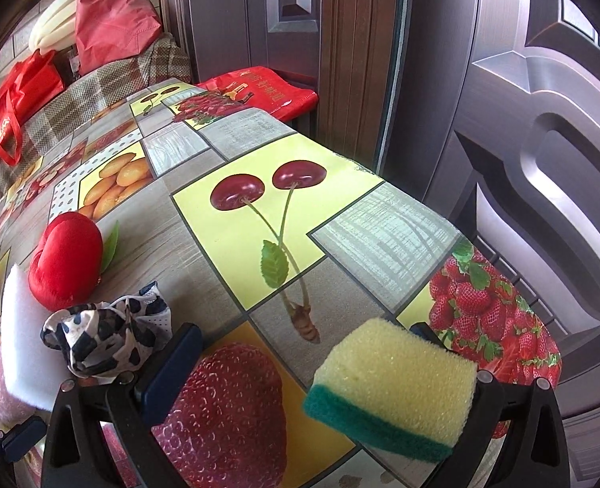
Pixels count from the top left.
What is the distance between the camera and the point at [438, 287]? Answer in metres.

0.116m.

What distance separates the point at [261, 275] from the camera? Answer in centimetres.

12.7cm.

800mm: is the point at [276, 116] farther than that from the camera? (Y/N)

N.

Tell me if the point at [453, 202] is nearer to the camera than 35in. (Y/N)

Y.

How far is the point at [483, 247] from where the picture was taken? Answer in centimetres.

35.0cm.

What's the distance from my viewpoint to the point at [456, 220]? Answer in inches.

15.2in.

